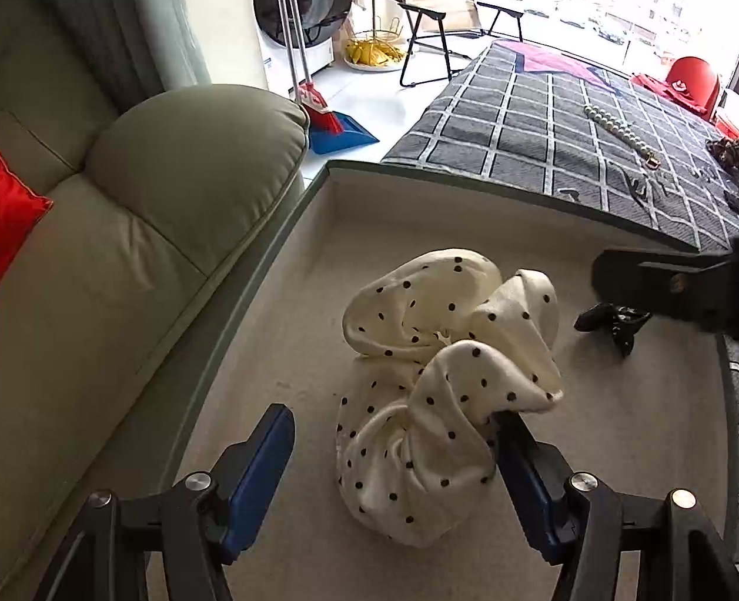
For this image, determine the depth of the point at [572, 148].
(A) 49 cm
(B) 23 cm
B
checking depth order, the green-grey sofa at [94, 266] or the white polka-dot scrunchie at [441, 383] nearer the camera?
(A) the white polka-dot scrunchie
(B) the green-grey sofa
A
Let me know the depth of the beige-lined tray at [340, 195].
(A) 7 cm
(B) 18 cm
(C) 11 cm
B
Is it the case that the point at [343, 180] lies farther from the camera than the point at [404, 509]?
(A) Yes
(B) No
A
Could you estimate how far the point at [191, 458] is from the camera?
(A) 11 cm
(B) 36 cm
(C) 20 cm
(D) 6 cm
A
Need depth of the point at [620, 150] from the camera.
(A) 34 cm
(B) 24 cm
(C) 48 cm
B
